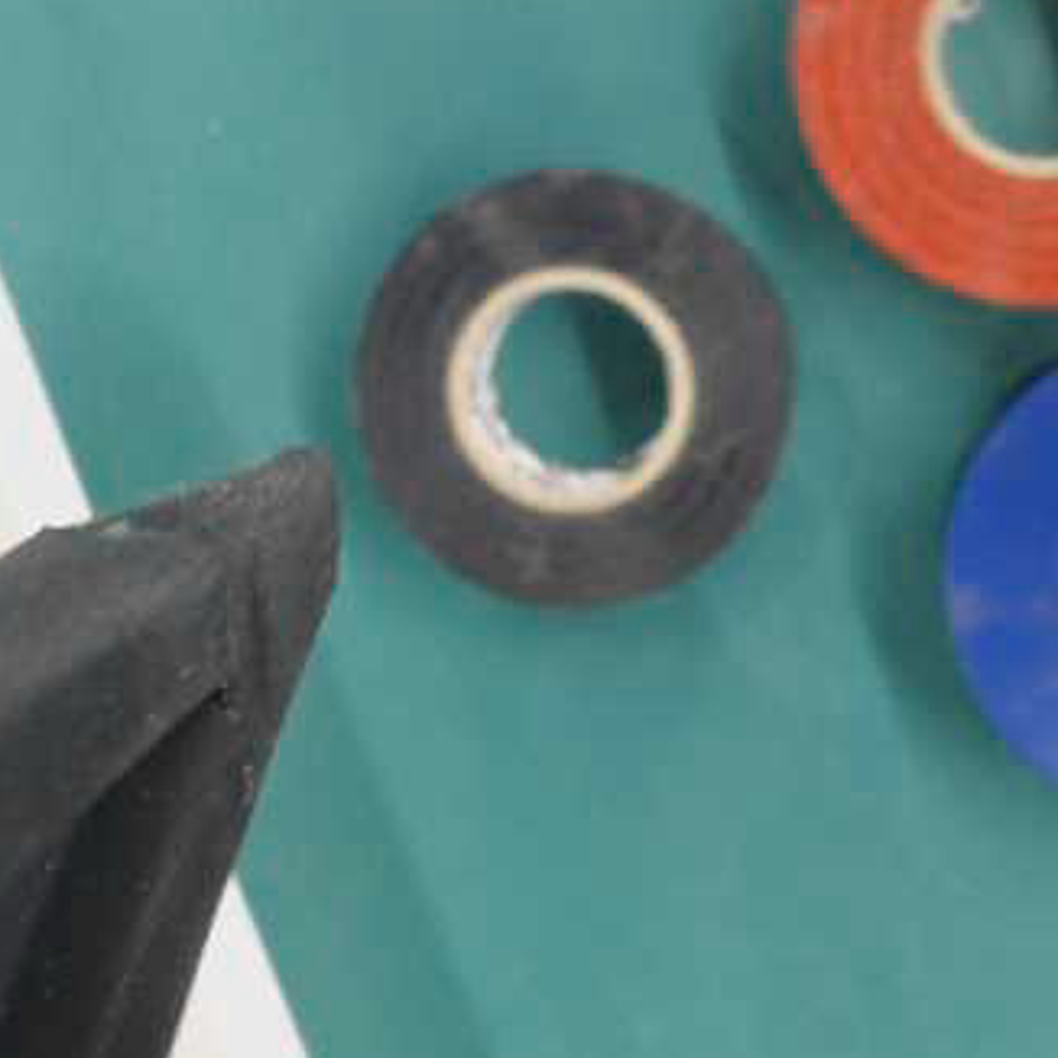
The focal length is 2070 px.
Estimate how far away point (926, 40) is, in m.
0.307
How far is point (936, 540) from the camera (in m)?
0.332
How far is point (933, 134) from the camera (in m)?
0.308
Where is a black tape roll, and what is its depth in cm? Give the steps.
Pixel: (546, 533)
Edge pixels: (382, 292), (765, 484)
Span in the image = sqrt((765 - 382)**2 + (484 - 292)**2) = 428 px
Actual span ~ 6.6 cm
Depth = focal length * actual span / span in the image = 2070 * 6.6 / 428 = 31.9 cm
